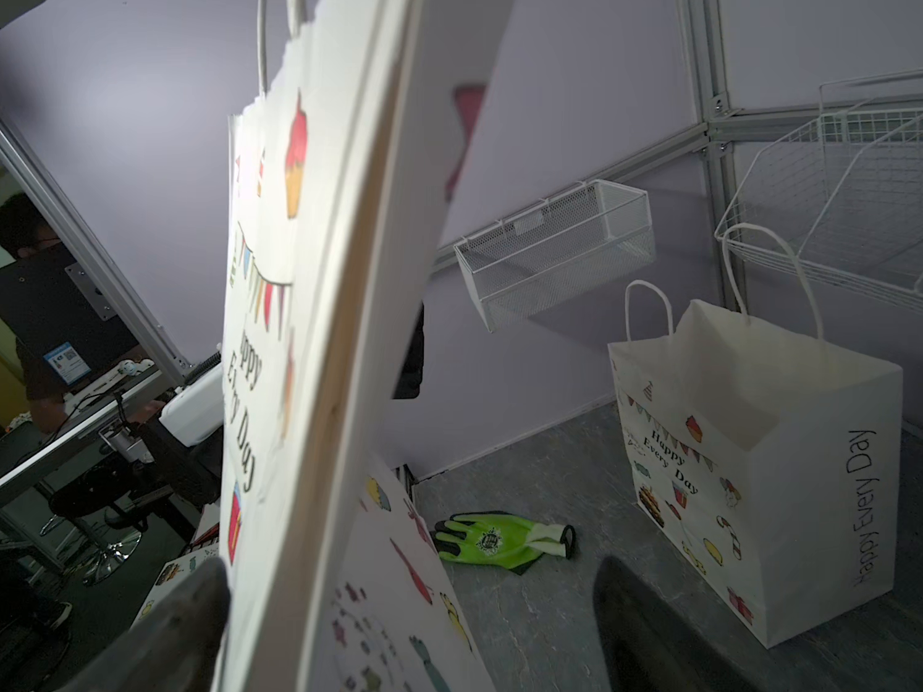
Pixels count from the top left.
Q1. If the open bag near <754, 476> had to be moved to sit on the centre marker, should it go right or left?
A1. left

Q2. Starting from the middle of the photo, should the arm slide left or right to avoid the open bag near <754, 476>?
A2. left

